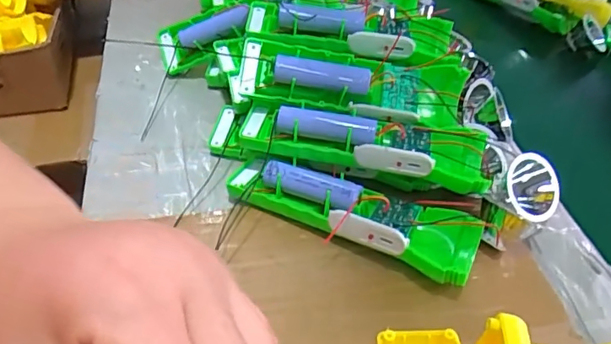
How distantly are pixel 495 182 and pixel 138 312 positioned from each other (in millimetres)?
275

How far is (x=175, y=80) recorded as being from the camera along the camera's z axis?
457mm

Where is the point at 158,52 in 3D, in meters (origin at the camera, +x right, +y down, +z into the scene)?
(-0.133, -0.108, 0.461)

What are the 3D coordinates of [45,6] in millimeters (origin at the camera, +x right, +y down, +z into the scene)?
(-311, -198, 608)

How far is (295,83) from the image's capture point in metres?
0.350

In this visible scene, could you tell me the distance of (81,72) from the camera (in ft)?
1.941

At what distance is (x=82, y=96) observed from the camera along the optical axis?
57.8cm

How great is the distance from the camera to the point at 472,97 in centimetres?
40.1

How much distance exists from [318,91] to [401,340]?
17.2 cm

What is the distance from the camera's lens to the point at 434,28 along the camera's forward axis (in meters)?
0.403

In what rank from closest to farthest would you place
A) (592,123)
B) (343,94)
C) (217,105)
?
(343,94)
(217,105)
(592,123)

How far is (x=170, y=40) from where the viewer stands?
1.495 ft

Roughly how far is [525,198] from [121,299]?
0.285m

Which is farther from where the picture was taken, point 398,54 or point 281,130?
point 398,54

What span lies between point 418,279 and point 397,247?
29mm

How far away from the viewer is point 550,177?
0.332 m

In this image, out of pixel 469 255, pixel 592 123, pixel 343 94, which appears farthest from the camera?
pixel 592 123

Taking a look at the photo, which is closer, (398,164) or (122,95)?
(398,164)

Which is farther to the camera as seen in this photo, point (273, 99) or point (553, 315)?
point (273, 99)

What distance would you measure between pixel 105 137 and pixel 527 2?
48.5cm

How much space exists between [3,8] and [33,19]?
1.13 inches

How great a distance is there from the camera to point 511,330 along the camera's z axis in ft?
0.800

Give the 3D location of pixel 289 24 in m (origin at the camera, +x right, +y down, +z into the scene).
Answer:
(-0.012, -0.112, 0.386)
